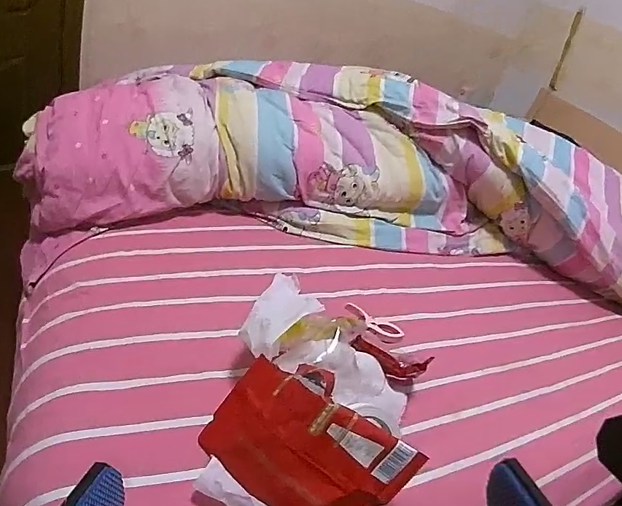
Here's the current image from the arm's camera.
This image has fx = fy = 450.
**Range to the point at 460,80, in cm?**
about 214.4 centimeters

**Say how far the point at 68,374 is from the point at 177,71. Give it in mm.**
about 692 millimeters

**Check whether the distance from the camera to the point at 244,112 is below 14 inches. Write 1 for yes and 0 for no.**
0

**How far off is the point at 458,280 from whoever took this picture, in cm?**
about 82.2 centimeters

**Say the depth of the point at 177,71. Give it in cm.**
about 89.5 centimeters

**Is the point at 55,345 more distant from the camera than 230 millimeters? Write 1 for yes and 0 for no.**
1

